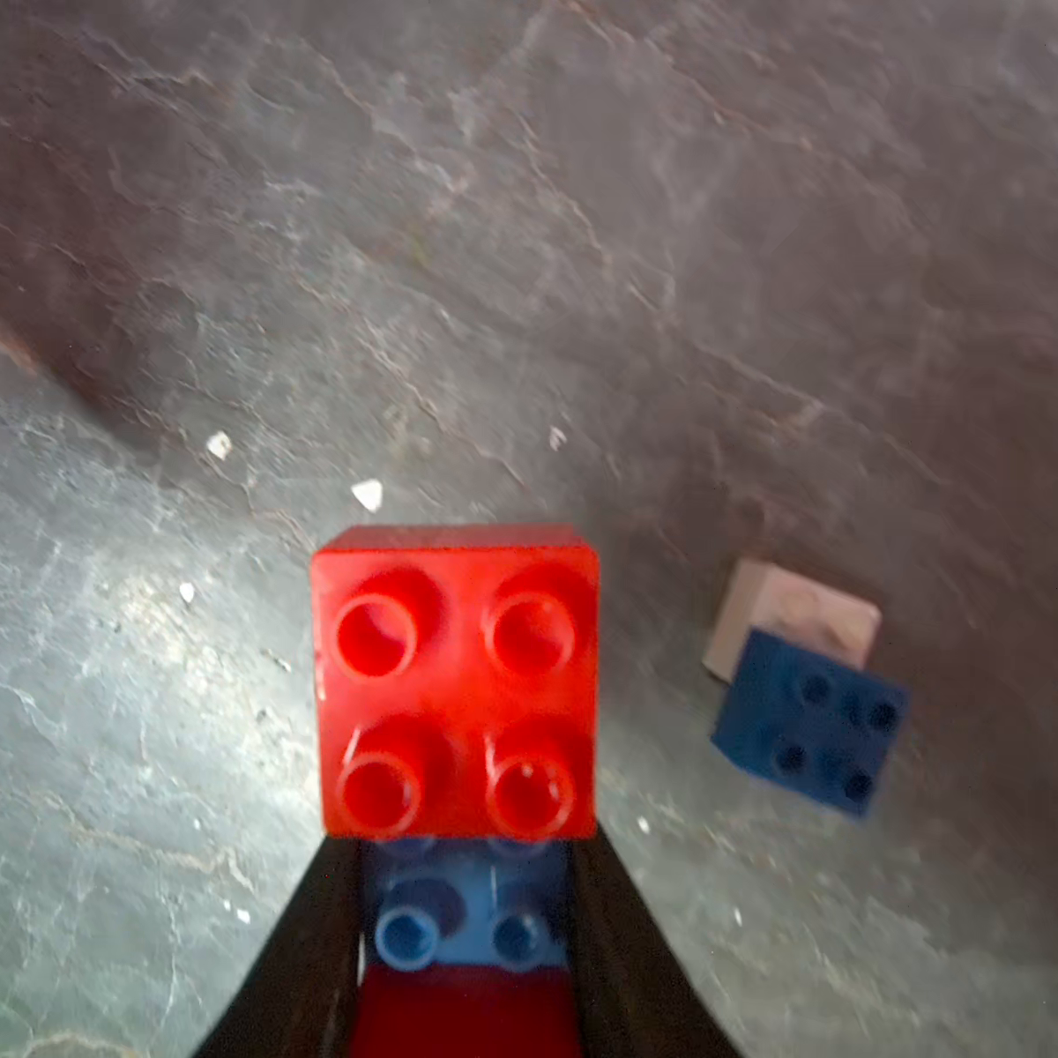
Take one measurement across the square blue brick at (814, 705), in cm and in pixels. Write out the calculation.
Actual size ≈ 3.0 cm
Opposite edges: (782, 785), (833, 661)
Size in the image = √((833 - 782)² + (785 - 661)²) = 134 px
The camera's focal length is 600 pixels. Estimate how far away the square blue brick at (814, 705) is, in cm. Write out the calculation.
Distance = focal length × actual size / size in the image = 600 × 3.0 / 134 = 13.4 cm
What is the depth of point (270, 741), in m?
0.18
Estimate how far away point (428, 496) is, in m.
0.18
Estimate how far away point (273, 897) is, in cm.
18.6
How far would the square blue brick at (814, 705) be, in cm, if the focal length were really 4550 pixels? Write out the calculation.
Distance = focal length × actual size / size in the image = 4550 × 3.0 / 134 = 101.9 cm
